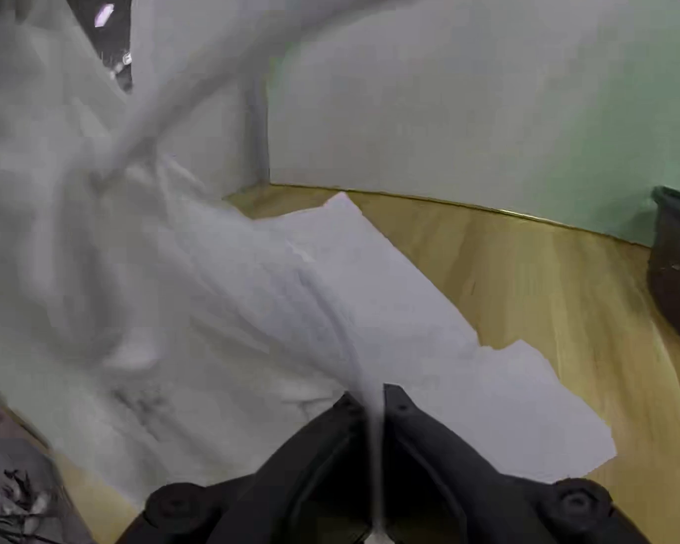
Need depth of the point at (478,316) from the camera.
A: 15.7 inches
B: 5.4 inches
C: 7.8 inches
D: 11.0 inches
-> D
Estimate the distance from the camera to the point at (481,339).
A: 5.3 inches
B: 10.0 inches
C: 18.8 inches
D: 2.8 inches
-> B
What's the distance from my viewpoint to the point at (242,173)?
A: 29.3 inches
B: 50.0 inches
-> A
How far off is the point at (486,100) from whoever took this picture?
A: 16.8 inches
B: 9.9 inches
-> A
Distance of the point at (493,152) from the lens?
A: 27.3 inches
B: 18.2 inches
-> B
